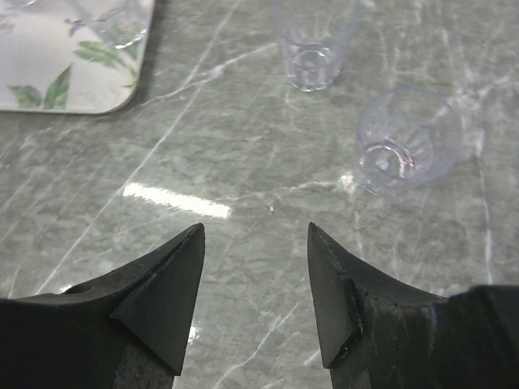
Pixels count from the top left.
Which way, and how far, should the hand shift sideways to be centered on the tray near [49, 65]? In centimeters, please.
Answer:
Left 27.8 cm
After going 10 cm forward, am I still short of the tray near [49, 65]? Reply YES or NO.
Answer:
YES
